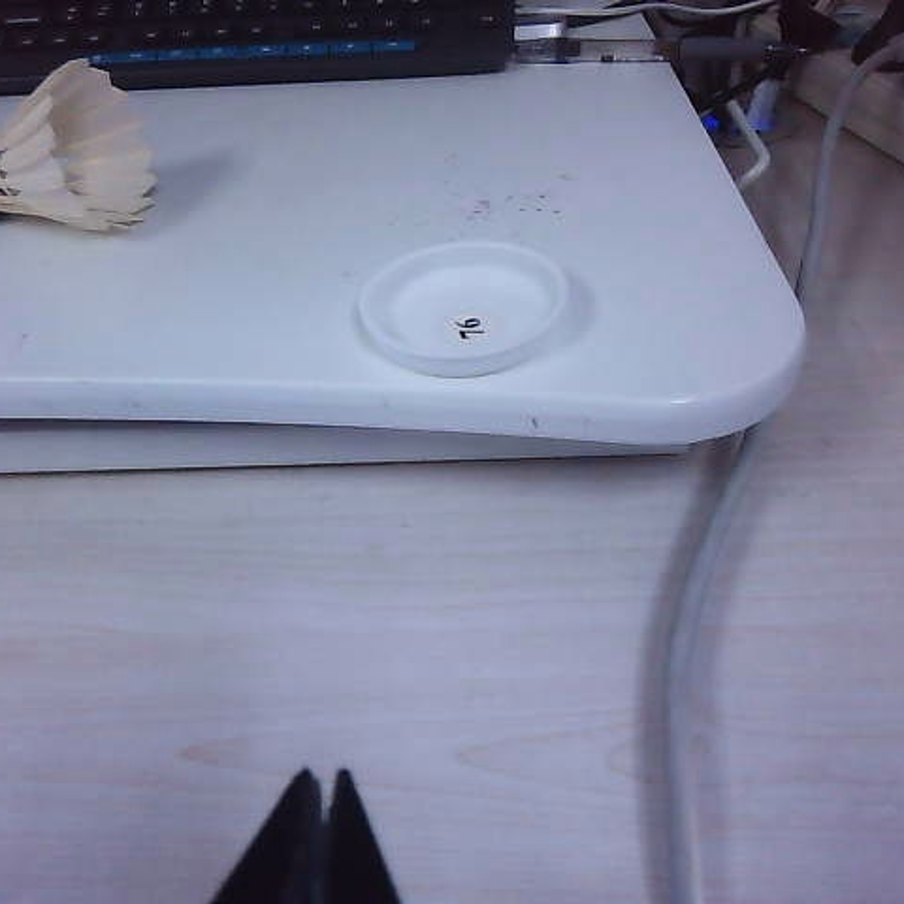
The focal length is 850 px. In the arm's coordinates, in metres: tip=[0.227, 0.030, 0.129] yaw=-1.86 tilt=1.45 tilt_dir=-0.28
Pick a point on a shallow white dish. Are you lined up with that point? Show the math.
Shallow white dish: pixel (466, 306)
Going straight down, the gripper lands: below the image
Gap right in the image ≈ 0.019 m
Gap up in the image ≈ 0.206 m
Image right, in the arm's axes = (cos(yaw), sin(yaw)) = (cos(-1.86), sin(-1.86)) = (-0.285, -0.958)
Image up, in the arm's axes = (-sin(yaw), cos(yaw)) = (0.958, -0.285)
Move = gap right × image right + gap up × image up = 0.019 × (-0.285, -0.958) + 0.206 × (0.958, -0.285) = (0.192, -0.077) m
Target = tip + move = (0.227, 0.030) + (0.192, -0.077) = (0.419, -0.047) m
Length of the move = √(0.192² + (-0.077)²) = 0.207 m
Lined up (within 0.02 m)? 0.207 ≥ 0.02, so no
